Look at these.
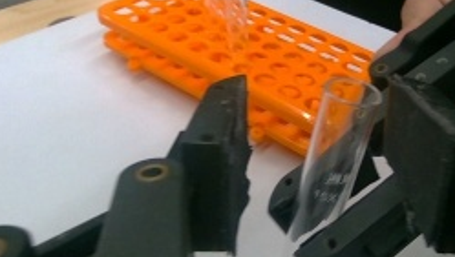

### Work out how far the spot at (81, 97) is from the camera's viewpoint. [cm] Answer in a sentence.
In camera coordinates, the spot at (81, 97) has a depth of 35.2 cm.

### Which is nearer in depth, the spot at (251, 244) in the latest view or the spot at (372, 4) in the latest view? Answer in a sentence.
Of the spot at (372, 4) in the latest view and the spot at (251, 244) in the latest view, the one nearer the lens is the spot at (251, 244) in the latest view.

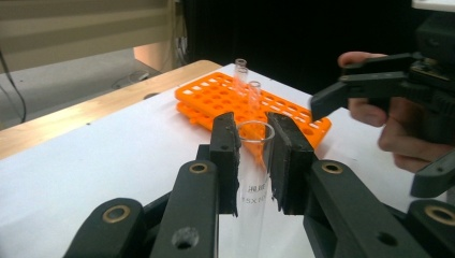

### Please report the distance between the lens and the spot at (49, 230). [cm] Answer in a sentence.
Relative to the camera, the spot at (49, 230) sits at a depth of 24.2 cm.

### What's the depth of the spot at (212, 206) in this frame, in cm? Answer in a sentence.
In camera coordinates, the spot at (212, 206) has a depth of 5.8 cm.

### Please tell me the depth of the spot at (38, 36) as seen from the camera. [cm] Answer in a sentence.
The spot at (38, 36) has a depth from the camera of 120.5 cm.

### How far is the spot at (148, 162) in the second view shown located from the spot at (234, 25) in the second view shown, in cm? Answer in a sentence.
The segment joining the spot at (148, 162) in the second view shown and the spot at (234, 25) in the second view shown has a length of 122.4 cm.

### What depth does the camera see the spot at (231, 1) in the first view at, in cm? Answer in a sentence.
The camera's distance to the spot at (231, 1) in the first view comes out to 26.7 cm.

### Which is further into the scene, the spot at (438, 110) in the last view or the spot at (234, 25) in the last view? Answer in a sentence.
Between the spot at (438, 110) in the last view and the spot at (234, 25) in the last view, the more distant from the lens is the spot at (234, 25) in the last view.

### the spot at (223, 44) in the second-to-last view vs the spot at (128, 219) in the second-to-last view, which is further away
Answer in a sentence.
Measured from the camera, the farther of the spot at (223, 44) in the second-to-last view and the spot at (128, 219) in the second-to-last view is the spot at (223, 44) in the second-to-last view.

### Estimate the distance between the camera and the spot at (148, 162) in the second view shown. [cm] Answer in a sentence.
The spot at (148, 162) in the second view shown appears at a camera distance of 33.0 cm.

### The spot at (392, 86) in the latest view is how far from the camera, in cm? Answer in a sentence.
The distance between the lens and the spot at (392, 86) in the latest view is 18.7 cm.

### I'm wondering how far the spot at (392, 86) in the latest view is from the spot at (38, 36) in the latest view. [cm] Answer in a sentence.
The distance of the spot at (38, 36) in the latest view from the spot at (392, 86) in the latest view is about 157.9 cm.

